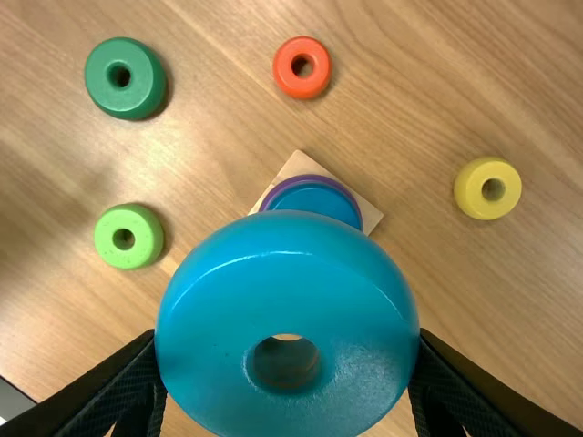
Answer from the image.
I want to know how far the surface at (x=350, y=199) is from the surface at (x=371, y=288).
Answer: 6.6in
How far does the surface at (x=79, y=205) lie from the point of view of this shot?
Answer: 11.4in
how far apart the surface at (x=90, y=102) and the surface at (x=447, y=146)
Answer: 11.3in
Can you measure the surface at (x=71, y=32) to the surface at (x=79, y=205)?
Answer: 5.3in
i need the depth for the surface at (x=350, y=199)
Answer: 9.4in
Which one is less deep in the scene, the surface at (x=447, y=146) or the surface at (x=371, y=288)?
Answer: the surface at (x=371, y=288)
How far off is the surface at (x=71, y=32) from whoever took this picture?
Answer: 10.6in
